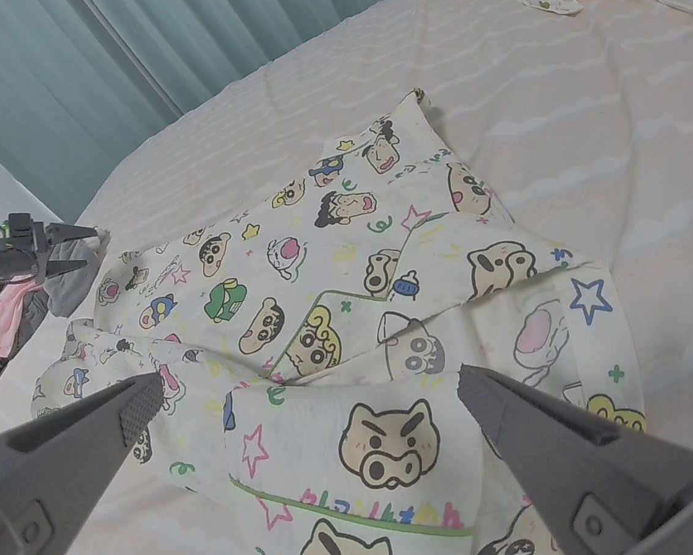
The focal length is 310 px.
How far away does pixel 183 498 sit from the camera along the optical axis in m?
0.198

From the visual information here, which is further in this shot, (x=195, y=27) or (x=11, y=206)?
(x=11, y=206)

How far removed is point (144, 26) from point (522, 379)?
180.5 cm

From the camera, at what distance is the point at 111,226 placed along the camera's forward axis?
0.690 m

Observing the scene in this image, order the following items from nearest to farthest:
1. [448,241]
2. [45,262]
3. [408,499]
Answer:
1. [408,499]
2. [448,241]
3. [45,262]

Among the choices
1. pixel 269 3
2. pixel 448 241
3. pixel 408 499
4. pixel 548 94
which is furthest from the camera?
pixel 269 3

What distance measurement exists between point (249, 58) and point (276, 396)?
155.6 cm

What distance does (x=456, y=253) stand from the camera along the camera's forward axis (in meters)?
0.195

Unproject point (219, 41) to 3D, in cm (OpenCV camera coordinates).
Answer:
(-56.9, -108.3, 112.4)

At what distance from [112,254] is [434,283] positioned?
0.661m

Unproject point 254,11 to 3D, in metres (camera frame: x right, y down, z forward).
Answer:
(-0.378, -1.158, 1.038)

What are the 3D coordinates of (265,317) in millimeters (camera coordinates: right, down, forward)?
(-70, 36, 272)

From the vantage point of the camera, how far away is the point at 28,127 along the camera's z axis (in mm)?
1255

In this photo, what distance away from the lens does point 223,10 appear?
3.323ft

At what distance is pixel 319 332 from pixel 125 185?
42.13 inches

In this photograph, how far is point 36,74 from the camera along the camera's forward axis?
1.021 m

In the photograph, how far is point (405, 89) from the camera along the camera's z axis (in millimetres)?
386

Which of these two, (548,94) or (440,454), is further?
(548,94)

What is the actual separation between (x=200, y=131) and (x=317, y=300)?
85.5 centimetres

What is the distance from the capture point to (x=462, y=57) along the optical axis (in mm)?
371

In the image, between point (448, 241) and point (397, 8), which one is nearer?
point (448, 241)

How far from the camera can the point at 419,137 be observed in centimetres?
26.6

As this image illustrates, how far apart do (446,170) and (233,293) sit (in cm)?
22.5
